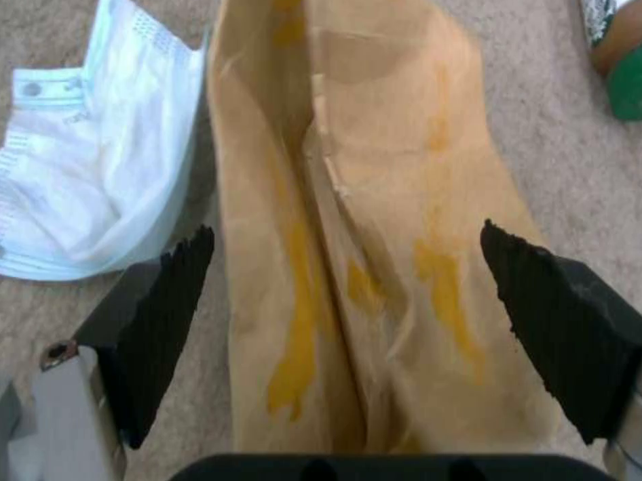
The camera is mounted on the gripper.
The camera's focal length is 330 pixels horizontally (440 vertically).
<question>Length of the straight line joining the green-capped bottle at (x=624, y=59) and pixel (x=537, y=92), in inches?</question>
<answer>About 1.7in.</answer>
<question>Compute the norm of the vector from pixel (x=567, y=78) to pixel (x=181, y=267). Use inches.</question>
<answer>About 10.3in.</answer>
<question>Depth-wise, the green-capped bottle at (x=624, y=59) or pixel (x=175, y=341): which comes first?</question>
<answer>Pixel (x=175, y=341).</answer>
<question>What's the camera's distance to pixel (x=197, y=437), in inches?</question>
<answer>About 5.7in.</answer>
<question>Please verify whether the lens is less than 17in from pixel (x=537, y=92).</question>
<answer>Yes.</answer>
